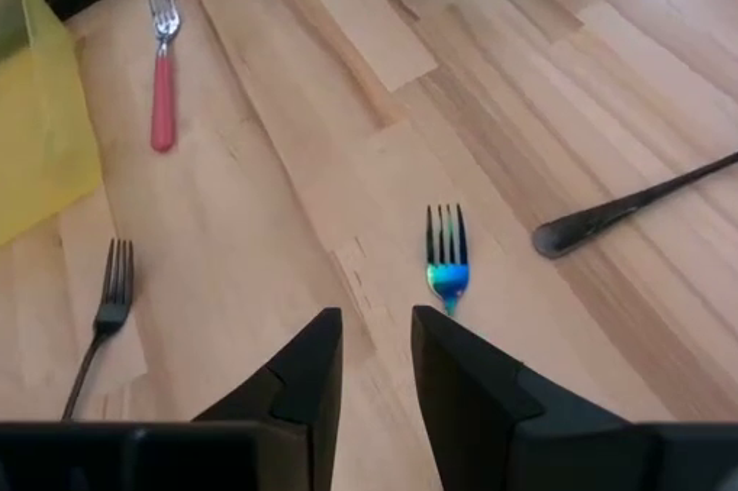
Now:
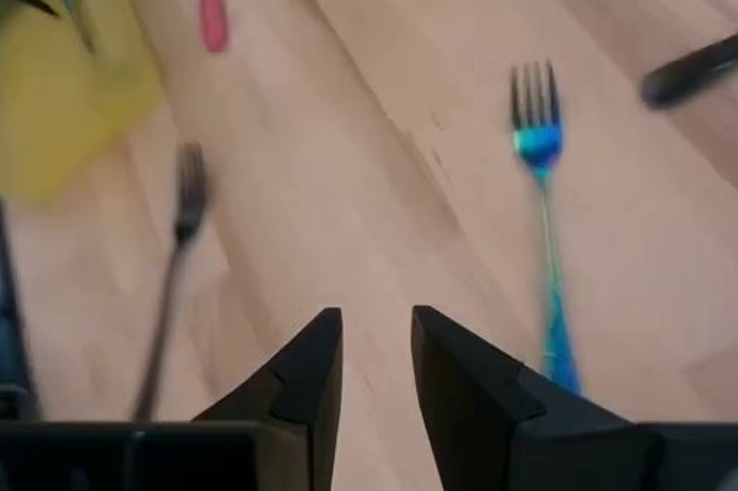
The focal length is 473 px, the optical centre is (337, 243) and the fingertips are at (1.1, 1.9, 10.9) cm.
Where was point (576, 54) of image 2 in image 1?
[482, 202]
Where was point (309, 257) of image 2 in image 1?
[228, 364]
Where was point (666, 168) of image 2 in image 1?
[552, 311]
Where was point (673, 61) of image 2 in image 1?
[558, 219]
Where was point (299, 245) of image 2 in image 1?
[220, 351]
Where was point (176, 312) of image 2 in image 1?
[83, 410]
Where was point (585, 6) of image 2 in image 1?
[490, 162]
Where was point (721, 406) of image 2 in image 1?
out of view
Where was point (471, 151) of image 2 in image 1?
[390, 278]
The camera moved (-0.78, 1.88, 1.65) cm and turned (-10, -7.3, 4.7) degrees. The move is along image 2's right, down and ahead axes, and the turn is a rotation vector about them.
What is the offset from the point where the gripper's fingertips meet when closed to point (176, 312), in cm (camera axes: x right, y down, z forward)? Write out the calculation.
Same point in image 1: (83, 410)
Lens distortion: small, but there's too little parallax to triangulate reliably
Depth ≈ 32.2 cm
Right of the camera = (x - centre x) × depth / focal length = (176 - 337) × 32.2 / 473 = -11.0 cm
Down from the camera = (y - centre y) × depth / focal length = (312 - 243) × 32.2 / 473 = 4.7 cm
From the fingertips = (right, down, depth) - fingertips = (-11.0, 4.7, 32.2) - (1.1, 1.9, 10.9) = (-12.1, 2.8, 21.3) cm
Between the fingers? no
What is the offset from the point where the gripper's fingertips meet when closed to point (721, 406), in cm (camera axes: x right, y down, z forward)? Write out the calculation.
Same point in image 1: out of view, so can't triangulate
Depth ≈ 19.4 cm
Right of the camera ≈ 16.0 cm
Down from the camera ≈ 6.8 cm
From the fingertips = (right, down, depth) - fingertips = (16.0, 6.8, 19.4) - (1.1, 1.9, 10.9) = (14.9, 4.9, 8.5) cm
Between the fingers? no
